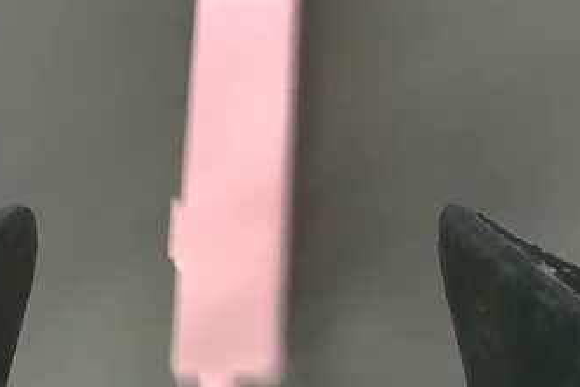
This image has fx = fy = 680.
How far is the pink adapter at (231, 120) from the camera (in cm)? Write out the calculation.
Physical size ≈ 2.6 cm
Opposite edges: (188, 118), (294, 124)
Size in pixels = √((294 − 188)² + (124 − 118)²) = 106 px
Distance from the camera = focal length × physical size ÷ size in pixels = 680 × 2.6 ÷ 106 = 16.7 cm
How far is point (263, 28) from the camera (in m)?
0.17
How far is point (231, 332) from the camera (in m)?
0.16
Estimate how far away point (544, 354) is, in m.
0.10
